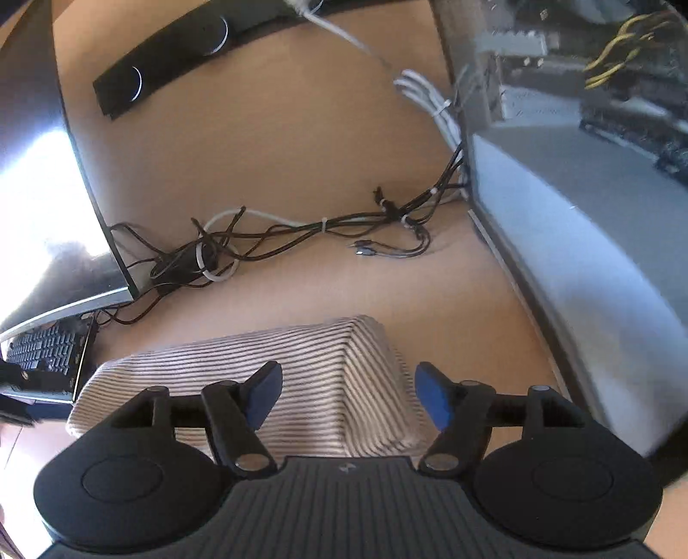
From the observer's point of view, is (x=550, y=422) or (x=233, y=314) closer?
(x=550, y=422)

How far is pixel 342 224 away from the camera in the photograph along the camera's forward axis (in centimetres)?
41.3

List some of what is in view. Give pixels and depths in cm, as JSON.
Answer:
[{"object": "black speaker bar", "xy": [172, 56], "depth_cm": 27.1}]

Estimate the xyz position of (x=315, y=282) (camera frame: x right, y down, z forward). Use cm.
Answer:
(-4.2, -1.3, 35.3)

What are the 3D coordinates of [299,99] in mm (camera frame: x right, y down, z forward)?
(-67, -240, 339)

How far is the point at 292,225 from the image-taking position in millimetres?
428

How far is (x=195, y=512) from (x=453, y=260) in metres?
0.324

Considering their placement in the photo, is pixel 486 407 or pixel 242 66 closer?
pixel 486 407

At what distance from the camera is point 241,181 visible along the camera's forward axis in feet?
1.313

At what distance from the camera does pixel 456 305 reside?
0.913 ft

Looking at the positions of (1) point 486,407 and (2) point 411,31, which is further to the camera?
(2) point 411,31

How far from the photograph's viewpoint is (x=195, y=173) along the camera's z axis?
38.6 centimetres

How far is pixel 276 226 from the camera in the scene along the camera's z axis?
42.8cm

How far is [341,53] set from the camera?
0.303 meters

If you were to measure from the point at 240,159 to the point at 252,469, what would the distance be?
0.413 m

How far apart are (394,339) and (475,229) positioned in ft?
0.606

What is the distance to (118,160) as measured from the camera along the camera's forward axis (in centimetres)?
35.5

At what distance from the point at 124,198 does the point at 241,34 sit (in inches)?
12.01
